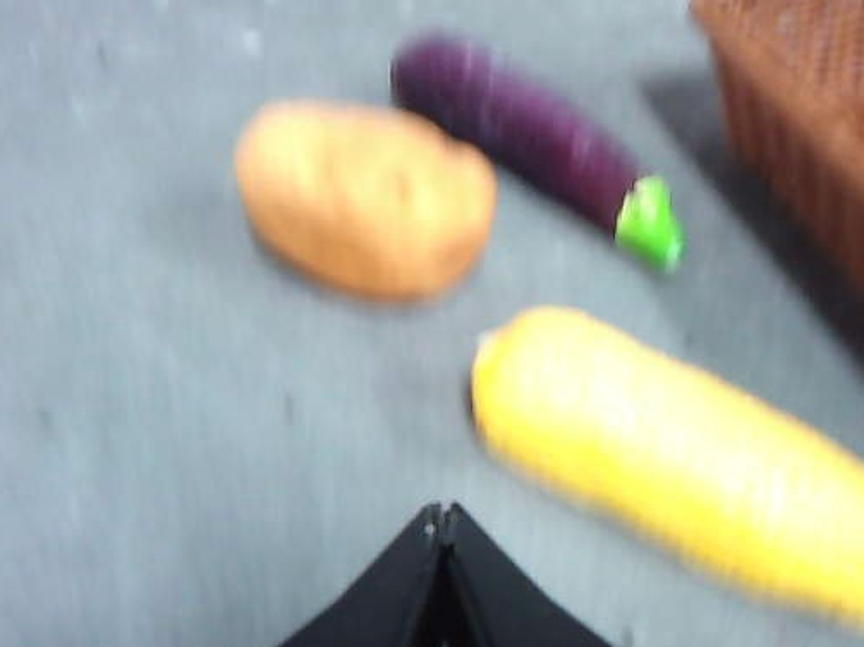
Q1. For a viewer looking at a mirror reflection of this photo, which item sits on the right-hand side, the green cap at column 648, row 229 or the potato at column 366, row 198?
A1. the potato

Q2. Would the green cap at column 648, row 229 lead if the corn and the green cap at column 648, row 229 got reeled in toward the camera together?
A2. no

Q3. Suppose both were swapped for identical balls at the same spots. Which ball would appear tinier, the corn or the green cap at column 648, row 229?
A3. the green cap

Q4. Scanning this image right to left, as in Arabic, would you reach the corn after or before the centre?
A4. before

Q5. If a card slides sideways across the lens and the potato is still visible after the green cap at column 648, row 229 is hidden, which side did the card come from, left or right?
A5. right

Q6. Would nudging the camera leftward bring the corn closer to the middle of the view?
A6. no

